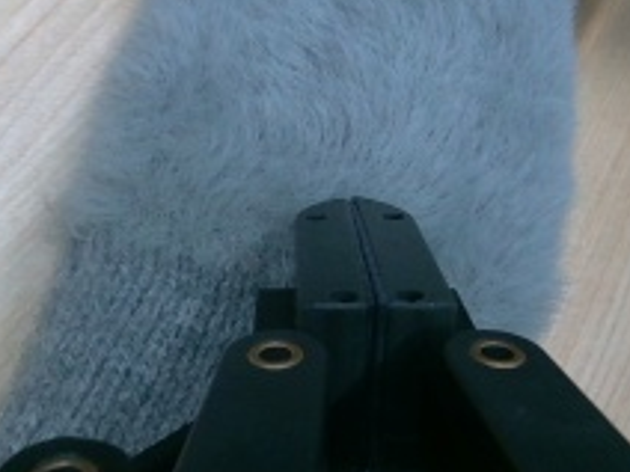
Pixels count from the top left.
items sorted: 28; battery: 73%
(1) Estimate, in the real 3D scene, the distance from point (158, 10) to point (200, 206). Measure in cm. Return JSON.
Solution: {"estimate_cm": 5.0}
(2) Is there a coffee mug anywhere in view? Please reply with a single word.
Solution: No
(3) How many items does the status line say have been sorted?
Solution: It says 28 items have been sorted.
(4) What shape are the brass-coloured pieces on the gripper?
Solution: Round, like small rings
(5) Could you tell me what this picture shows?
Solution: A black gripper with its two fingers closed is held over a fuzzy blue-grey fabric item with a ribbed knit section, lying on a light wood-look surface.
